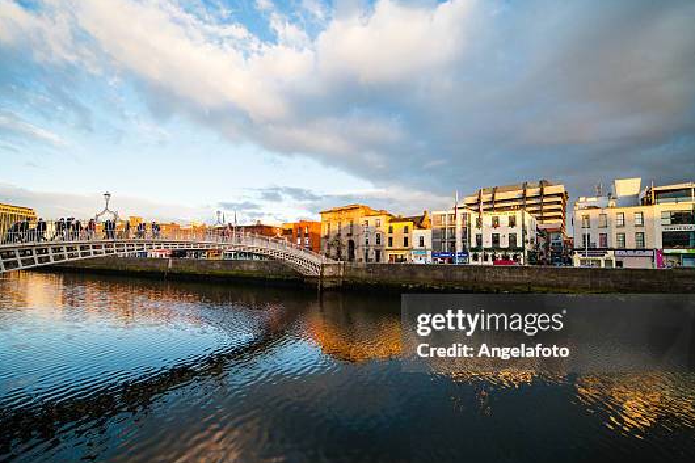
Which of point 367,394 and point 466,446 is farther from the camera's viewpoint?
point 367,394

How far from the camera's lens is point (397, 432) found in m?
8.98

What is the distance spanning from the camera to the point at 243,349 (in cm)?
1656

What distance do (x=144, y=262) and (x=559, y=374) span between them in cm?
6007

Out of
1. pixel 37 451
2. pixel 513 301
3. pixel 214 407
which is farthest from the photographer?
pixel 513 301

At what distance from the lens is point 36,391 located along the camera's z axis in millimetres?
10837

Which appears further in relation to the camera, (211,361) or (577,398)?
(211,361)

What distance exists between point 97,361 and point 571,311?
31531 millimetres

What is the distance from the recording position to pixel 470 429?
9250 mm

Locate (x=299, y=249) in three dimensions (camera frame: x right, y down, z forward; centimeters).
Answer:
(-571, 229, 3810)

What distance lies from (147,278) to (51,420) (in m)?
48.2

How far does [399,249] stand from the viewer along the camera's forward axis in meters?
56.7

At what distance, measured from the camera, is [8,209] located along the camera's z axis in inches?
1805

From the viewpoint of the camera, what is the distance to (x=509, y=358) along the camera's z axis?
613 inches

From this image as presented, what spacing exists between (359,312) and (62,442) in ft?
67.5

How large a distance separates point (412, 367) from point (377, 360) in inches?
66.2

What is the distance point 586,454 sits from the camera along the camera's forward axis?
27.2ft

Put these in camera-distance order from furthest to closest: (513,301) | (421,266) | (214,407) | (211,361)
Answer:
(421,266), (513,301), (211,361), (214,407)

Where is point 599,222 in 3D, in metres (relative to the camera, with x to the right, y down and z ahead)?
(32.16, -0.97, 44.21)

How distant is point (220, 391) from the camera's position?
11361mm

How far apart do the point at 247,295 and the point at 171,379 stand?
23.4m

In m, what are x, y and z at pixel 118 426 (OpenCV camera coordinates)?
(-6.54, 5.59, 8.78)

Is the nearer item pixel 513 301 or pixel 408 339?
pixel 408 339
